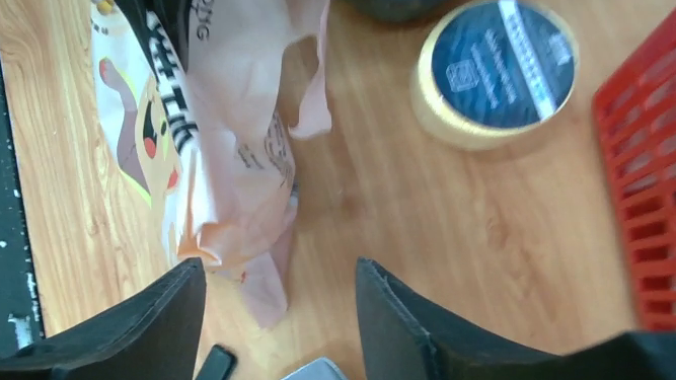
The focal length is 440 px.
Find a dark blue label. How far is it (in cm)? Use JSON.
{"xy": [502, 57], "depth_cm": 29.9}
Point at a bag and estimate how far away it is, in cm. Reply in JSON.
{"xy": [192, 36], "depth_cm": 21.7}
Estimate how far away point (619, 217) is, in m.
0.298
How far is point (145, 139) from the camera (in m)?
0.258
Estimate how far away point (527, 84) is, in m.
0.294
